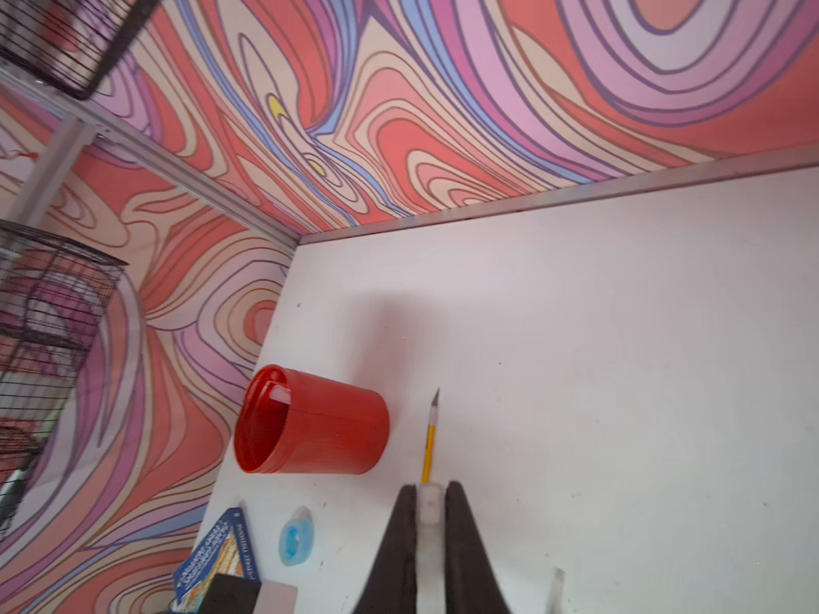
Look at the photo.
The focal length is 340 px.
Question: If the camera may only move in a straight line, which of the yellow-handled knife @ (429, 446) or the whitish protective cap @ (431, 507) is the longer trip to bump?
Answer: the yellow-handled knife

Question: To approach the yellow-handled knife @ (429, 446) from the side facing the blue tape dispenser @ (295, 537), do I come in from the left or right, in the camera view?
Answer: left

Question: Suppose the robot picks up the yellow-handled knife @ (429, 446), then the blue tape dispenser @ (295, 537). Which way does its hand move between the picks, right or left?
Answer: left

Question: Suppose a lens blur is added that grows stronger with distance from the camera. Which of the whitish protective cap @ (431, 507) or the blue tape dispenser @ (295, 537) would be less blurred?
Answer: the whitish protective cap

